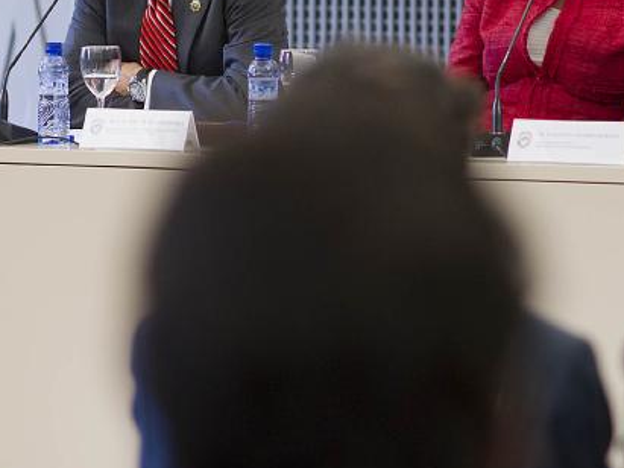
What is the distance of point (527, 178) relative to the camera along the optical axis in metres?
6.09

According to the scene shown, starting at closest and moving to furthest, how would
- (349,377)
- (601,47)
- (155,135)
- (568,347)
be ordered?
(349,377) < (568,347) < (155,135) < (601,47)

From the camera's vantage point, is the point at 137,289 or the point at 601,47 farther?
the point at 601,47

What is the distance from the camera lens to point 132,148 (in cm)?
656

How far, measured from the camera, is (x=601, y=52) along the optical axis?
7.81 meters

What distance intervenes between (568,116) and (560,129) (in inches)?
69.2

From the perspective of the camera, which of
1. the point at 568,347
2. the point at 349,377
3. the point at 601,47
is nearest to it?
the point at 349,377

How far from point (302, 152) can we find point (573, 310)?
440 centimetres

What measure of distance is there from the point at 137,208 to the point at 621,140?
0.97m

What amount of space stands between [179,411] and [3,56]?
9.35 meters

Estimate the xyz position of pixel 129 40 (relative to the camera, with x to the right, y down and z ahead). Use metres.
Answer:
(-0.43, -0.45, 8.31)

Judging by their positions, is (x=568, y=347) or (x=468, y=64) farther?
(x=468, y=64)

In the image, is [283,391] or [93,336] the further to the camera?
[93,336]

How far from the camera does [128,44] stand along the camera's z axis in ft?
27.3

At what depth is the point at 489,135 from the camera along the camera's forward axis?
643 centimetres

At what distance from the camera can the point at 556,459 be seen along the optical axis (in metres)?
3.39

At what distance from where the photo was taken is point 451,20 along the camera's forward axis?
1053 centimetres

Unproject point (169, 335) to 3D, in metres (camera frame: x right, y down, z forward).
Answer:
(-0.06, 0.05, 1.61)

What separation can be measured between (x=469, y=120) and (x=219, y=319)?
234cm

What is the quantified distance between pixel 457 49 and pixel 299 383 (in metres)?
6.79

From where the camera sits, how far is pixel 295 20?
10.8 m

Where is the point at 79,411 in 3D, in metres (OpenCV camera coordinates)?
(-0.43, 0.33, 6.59)

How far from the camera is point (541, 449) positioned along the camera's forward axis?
10.8 feet
